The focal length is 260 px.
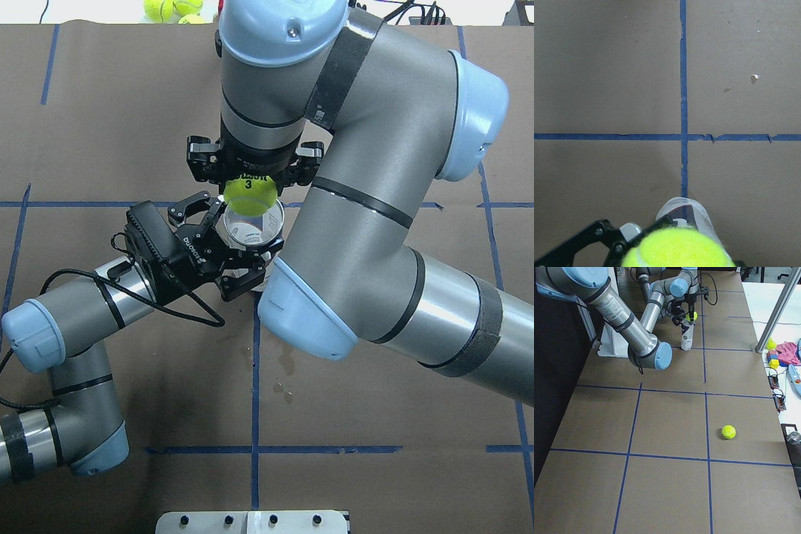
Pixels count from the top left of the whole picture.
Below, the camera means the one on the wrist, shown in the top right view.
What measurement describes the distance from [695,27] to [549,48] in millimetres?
250

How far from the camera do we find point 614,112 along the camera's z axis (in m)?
0.41

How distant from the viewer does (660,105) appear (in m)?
0.41

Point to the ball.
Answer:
[678, 250]

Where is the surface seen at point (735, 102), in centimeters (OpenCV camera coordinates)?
(10.4, -4.9, 40.3)

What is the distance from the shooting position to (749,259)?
1.234 feet

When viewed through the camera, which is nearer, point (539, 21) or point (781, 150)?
point (781, 150)

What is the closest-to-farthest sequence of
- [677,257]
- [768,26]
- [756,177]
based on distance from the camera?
[677,257] → [756,177] → [768,26]

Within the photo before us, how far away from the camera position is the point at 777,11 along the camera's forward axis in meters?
0.42

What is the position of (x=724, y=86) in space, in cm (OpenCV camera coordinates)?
(8.9, -7.4, 40.7)

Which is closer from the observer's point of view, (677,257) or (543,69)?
(677,257)

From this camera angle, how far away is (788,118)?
0.40m

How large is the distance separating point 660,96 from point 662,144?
77 mm

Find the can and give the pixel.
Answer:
[690, 214]

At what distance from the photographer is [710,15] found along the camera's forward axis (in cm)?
42.2

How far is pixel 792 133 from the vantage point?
1.291 feet

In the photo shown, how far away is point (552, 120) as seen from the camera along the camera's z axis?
0.42 m

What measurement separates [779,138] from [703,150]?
11.3 cm

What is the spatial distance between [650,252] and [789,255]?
1.052 feet
